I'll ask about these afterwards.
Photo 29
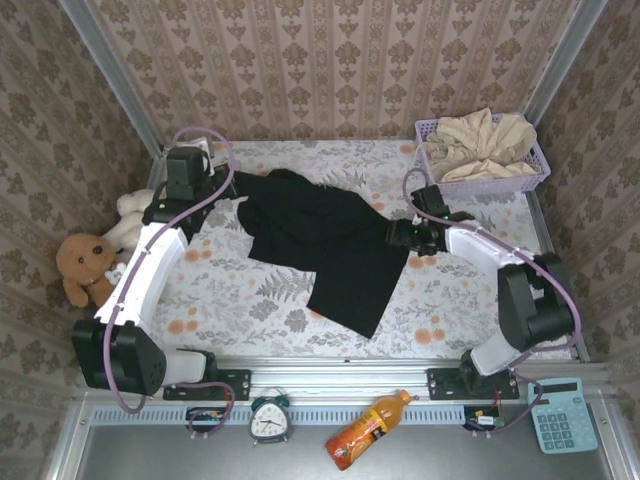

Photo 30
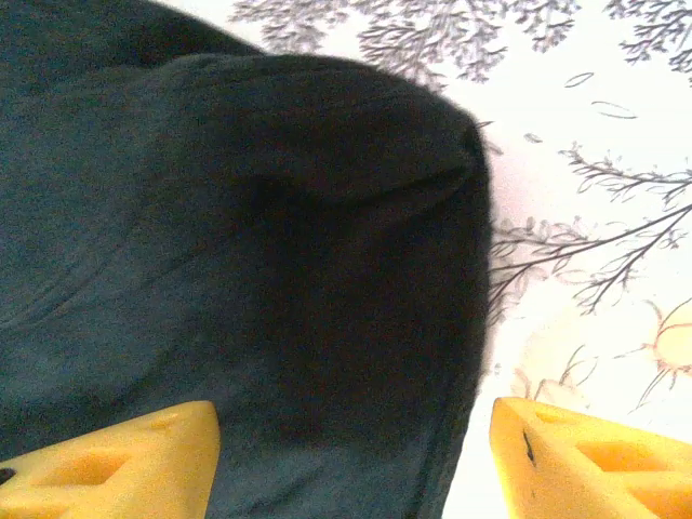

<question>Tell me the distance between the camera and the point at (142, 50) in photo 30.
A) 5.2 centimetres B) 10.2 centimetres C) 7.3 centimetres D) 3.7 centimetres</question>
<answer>B)</answer>
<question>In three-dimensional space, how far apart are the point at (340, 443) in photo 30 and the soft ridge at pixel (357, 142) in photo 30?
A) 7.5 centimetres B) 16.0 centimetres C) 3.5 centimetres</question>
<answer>A)</answer>
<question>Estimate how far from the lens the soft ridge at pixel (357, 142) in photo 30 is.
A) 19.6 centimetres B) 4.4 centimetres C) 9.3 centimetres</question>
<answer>C)</answer>
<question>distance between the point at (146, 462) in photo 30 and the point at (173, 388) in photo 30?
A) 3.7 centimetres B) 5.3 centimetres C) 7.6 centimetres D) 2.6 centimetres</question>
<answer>B)</answer>
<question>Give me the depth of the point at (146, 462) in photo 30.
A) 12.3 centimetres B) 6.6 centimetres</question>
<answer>B)</answer>
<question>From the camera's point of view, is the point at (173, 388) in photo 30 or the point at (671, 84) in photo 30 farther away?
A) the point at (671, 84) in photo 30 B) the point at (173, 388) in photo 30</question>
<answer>B)</answer>
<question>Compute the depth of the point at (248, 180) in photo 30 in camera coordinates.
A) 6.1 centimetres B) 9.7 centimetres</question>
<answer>B)</answer>
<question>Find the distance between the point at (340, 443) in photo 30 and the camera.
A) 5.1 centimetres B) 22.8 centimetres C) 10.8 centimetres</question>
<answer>C)</answer>
